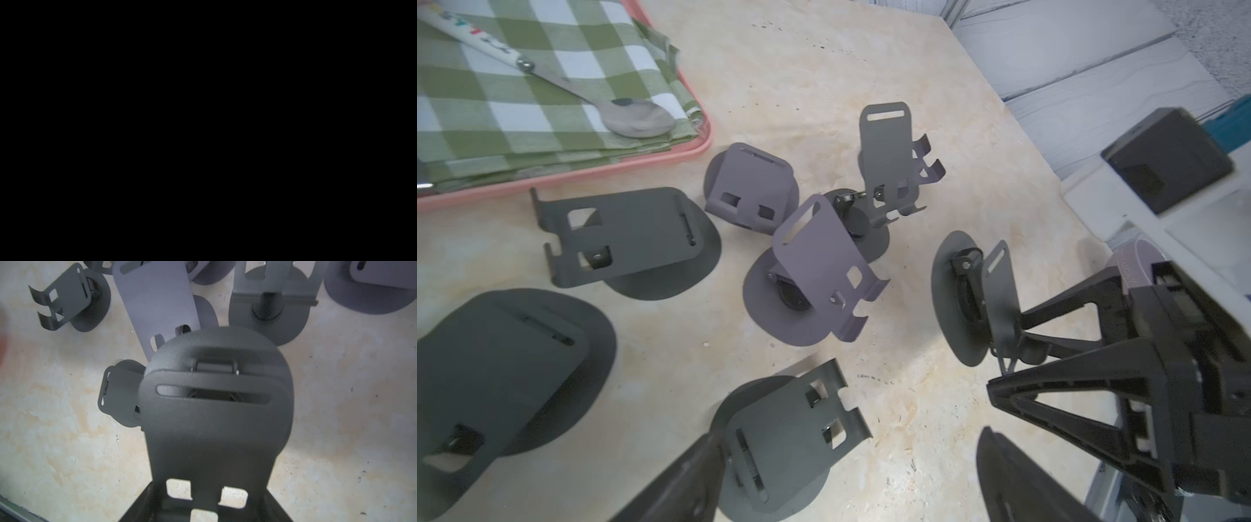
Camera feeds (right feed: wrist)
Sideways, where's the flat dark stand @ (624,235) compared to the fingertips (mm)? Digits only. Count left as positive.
143

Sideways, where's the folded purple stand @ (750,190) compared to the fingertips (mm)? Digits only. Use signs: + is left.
78

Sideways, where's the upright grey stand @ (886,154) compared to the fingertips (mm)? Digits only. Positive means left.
-34

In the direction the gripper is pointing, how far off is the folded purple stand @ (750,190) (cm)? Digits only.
18.5

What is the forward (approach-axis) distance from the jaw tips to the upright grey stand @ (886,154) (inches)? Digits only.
7.2

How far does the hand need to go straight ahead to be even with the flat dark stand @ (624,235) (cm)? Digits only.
11.8

